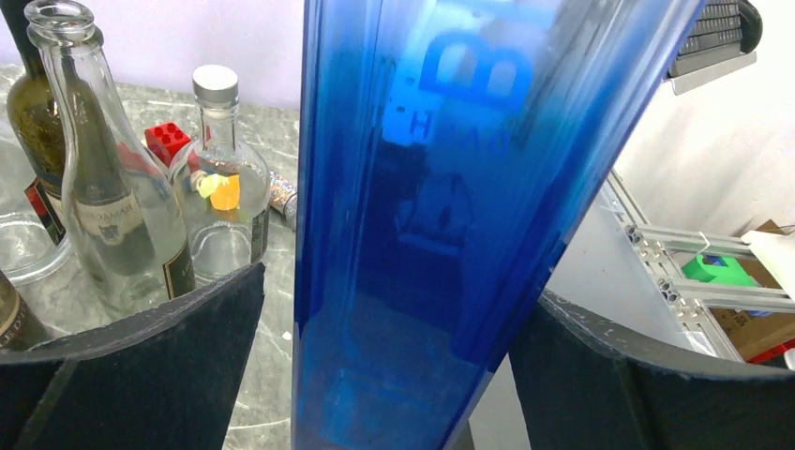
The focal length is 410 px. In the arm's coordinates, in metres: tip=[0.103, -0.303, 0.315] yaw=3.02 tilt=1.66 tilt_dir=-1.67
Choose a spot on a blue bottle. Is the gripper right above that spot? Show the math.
Blue bottle: at (475, 97)
Spot straight below the gripper: below the image
Gap right in the image ≈ 0.002 m
Gap up in the image ≈ -0.021 m, after correcting for the viewing angle (in raw pixels, the point is above the landing spot)
Image right, in the arm's axes = (cos(yaw), sin(yaw)) = (cos(3.02), sin(3.02)) = (-0.993, 0.121)
Image up, in the arm's axes = (-sin(yaw), cos(yaw)) = (-0.121, -0.993)
Move = gap right × image right + gap up × image up = 0.002 × (-0.993, 0.121) + (-0.021) × (-0.121, -0.993) = (0.001, 0.021) m
New position = tip + move = (0.103, -0.303) + (0.001, 0.021) = (0.104, -0.282) m
Length of the move = √(0.001² + 0.021²) = 0.021 m
Lined up (within 0.02 m)? 0.021 ≥ 0.02, so no
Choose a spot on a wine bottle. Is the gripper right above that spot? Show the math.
Wine bottle: at (23, 332)
Spot straight below the gripper: below the image
Gap right in the image ≈ -0.244 m
Gap up in the image ≈ 0.068 m
Image right, in the arm's axes = (cos(yaw), sin(yaw)) = (cos(3.02), sin(3.02)) = (-0.993, 0.121)
Image up, in the arm's axes = (-sin(yaw), cos(yaw)) = (-0.121, -0.993)
Move = gap right × image right + gap up × image up = -0.244 × (-0.993, 0.121) + 0.068 × (-0.121, -0.993) = (0.234, -0.097) m
New position = tip + move = (0.103, -0.303) + (0.234, -0.097) = (0.337, -0.400) m
Length of the move = √(0.234² + (-0.097)²) = 0.253 m
Lined up (within 0.02 m)? 0.253 ≥ 0.02, so no
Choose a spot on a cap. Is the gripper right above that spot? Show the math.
Cap: at (214, 77)
Spot straight below the gripper: below the image
Gap right in the image ≈ -0.129 m
Gap up in the image ≈ 0.206 m
Image right, in the arm's axes = (cos(yaw), sin(yaw)) = (cos(3.02), sin(3.02)) = (-0.993, 0.121)
Image up, in the arm's axes = (-sin(yaw), cos(yaw)) = (-0.121, -0.993)
Move = gap right × image right + gap up × image up = -0.129 × (-0.993, 0.121) + 0.206 × (-0.121, -0.993) = (0.103, -0.220) m
New position = tip + move = (0.103, -0.303) + (0.103, -0.220) = (0.206, -0.523) m
Length of the move = √(0.103² + (-0.220)²) = 0.243 m
Lined up (within 0.02 m)? 0.243 ≥ 0.02, so no
